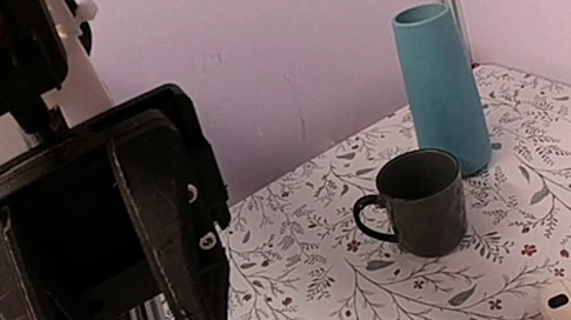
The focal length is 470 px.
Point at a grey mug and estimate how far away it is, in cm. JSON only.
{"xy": [422, 202], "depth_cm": 45.3}
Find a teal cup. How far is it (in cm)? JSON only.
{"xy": [442, 90], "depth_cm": 52.1}
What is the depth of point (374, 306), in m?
0.481
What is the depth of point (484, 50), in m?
0.823
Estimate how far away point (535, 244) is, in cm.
46.7
